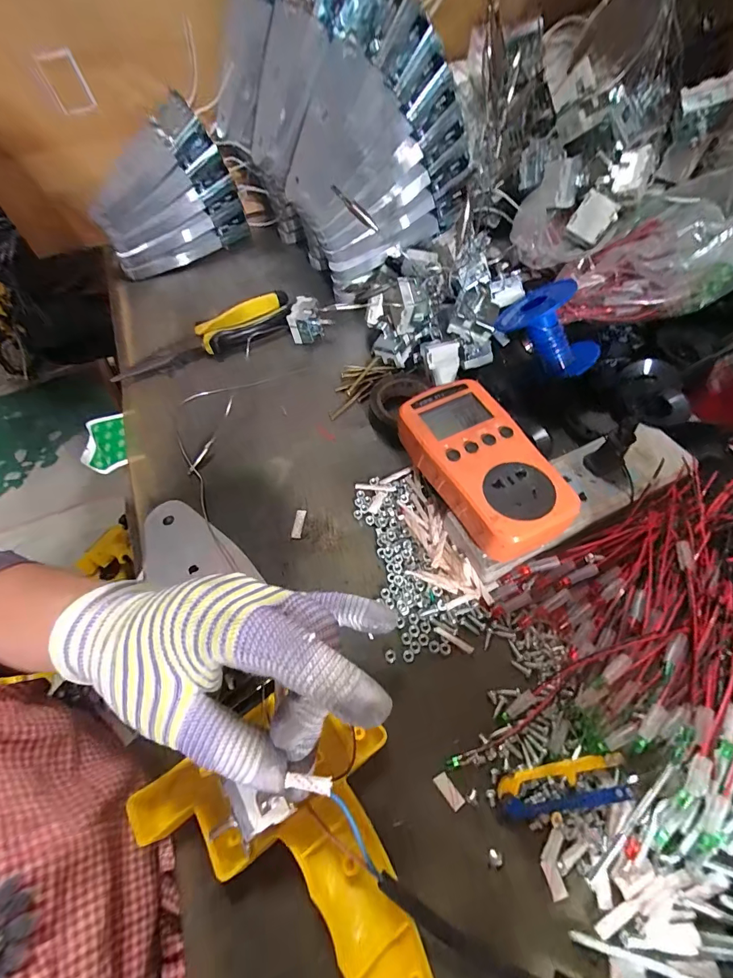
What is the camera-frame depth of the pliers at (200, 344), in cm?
41.5
